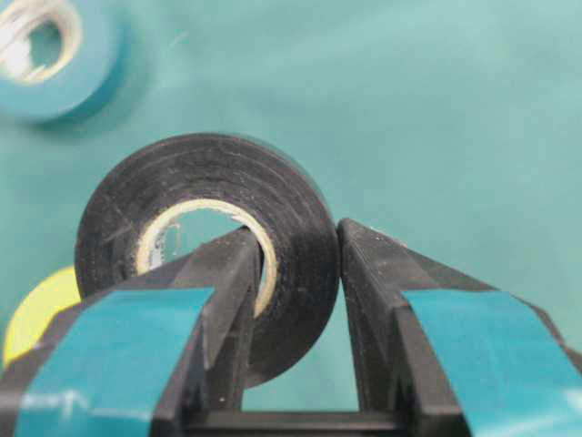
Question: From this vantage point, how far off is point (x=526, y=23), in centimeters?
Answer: 24.8 centimeters

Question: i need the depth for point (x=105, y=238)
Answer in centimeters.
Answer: 13.4 centimeters

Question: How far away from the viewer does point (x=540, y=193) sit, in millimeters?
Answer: 244 millimeters

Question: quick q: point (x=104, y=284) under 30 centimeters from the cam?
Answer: Yep

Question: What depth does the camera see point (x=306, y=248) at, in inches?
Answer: 5.3 inches

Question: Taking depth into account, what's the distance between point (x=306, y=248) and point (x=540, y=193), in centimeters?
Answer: 15.1 centimeters

